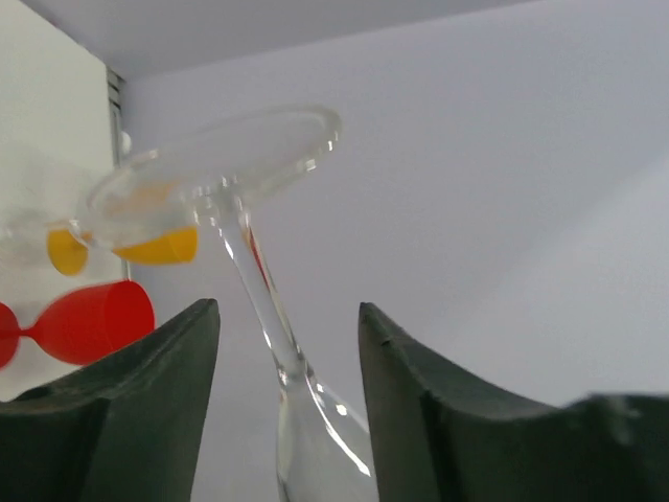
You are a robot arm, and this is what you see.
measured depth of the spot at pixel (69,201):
23.1 inches
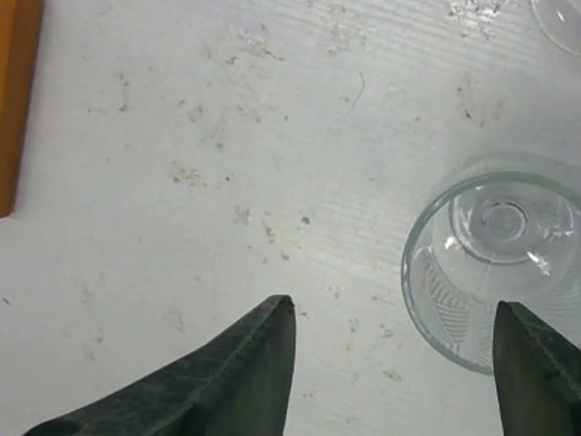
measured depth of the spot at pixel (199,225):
13.8 inches
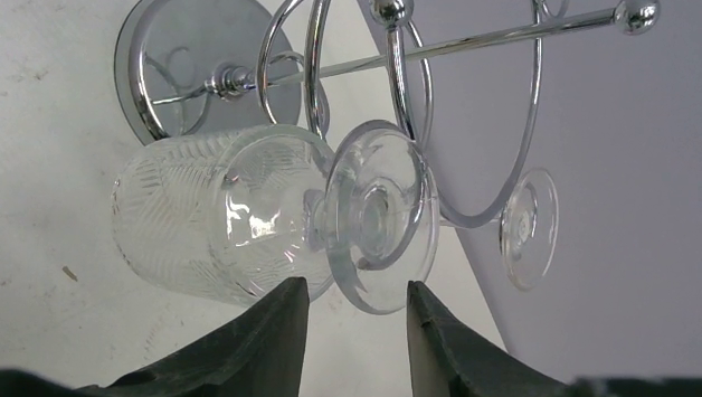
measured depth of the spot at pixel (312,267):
6.2 inches
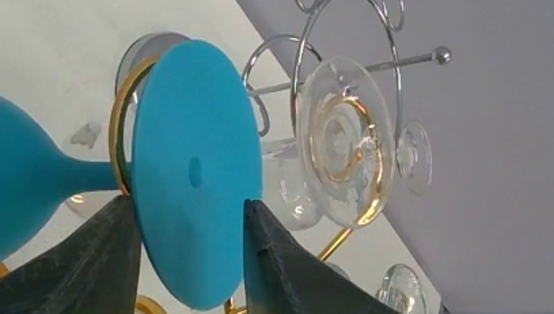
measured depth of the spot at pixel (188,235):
5.9 inches
